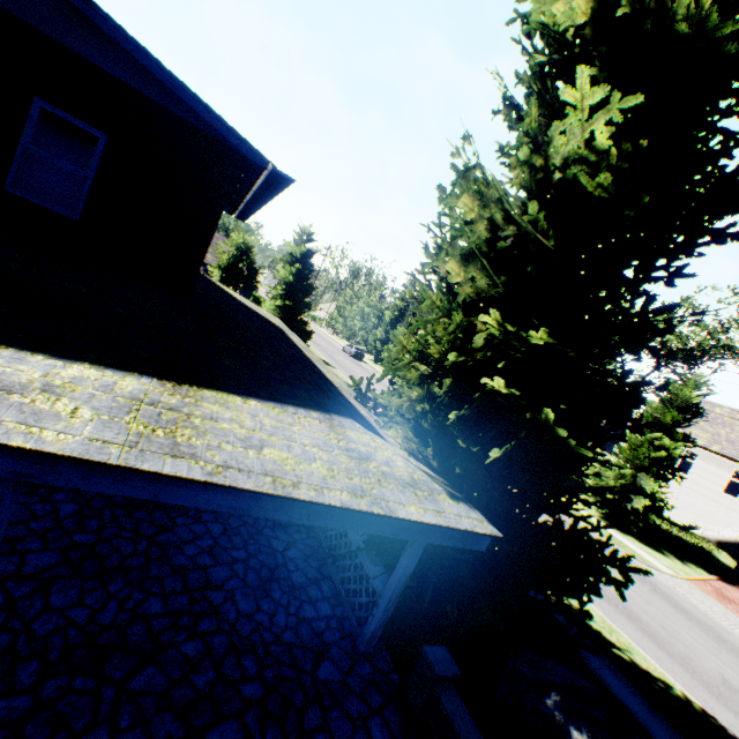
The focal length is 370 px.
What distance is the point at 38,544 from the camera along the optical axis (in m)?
5.49

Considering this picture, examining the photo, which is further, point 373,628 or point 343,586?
point 343,586

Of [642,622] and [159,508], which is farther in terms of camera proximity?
[642,622]

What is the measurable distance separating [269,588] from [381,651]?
223 cm

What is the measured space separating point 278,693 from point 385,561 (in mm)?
3222

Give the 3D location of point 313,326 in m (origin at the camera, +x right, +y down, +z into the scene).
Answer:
(-11.58, -8.95, 76.38)

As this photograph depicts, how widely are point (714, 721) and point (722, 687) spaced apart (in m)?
2.78

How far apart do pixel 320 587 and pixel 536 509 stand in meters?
5.20

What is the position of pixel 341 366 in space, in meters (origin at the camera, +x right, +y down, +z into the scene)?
(-2.92, -0.30, 38.12)

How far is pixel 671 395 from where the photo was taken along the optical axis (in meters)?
22.8

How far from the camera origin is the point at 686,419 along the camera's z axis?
73.8 feet

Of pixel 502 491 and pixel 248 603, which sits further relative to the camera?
pixel 502 491

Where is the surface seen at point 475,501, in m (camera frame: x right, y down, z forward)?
(2.38, 2.98, 8.33)

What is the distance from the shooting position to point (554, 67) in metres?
6.33

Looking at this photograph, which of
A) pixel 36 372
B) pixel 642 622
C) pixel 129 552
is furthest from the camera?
pixel 642 622

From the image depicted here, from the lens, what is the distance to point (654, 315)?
5016 millimetres

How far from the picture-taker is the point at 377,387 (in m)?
35.4

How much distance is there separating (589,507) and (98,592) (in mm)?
9248

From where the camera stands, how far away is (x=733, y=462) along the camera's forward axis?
1068 inches

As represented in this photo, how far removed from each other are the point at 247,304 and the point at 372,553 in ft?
43.3

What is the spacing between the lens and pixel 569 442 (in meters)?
5.23

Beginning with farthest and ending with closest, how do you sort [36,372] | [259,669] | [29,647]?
[259,669] → [29,647] → [36,372]

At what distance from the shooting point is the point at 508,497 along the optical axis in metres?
8.67
